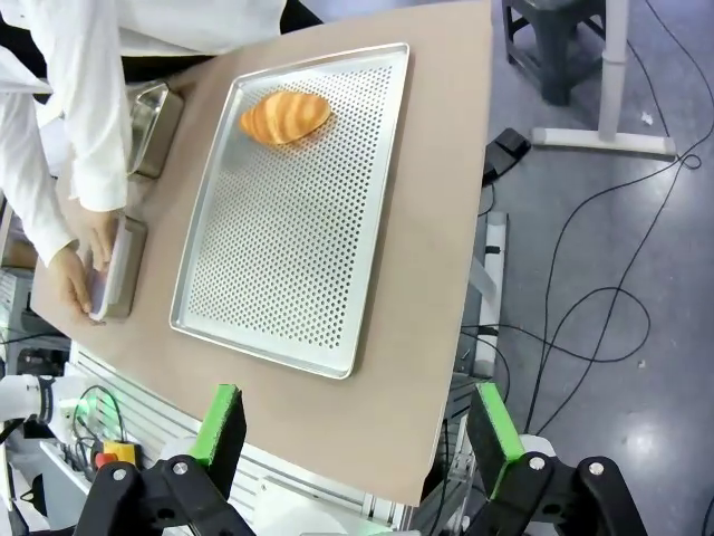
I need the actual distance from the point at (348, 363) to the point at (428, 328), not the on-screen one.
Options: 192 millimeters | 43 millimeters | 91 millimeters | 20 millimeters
91 millimeters

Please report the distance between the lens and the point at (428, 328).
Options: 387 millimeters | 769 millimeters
387 millimeters

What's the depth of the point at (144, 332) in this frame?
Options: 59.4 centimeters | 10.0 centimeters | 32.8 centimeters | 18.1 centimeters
59.4 centimeters

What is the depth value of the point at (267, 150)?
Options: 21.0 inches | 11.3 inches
21.0 inches

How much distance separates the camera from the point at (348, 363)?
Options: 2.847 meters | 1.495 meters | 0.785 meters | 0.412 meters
0.412 meters

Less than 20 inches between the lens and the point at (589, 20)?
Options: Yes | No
No

